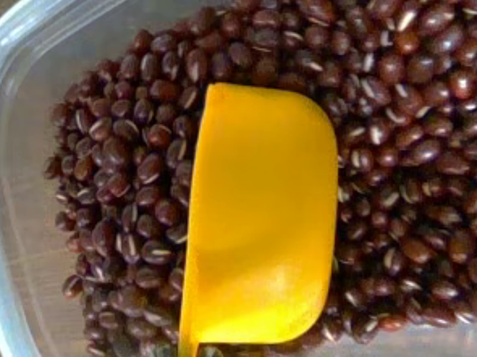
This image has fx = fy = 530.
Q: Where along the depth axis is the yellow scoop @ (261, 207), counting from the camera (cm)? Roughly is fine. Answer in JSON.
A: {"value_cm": 10}
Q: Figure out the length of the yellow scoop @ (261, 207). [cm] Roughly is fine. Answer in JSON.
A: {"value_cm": 5}
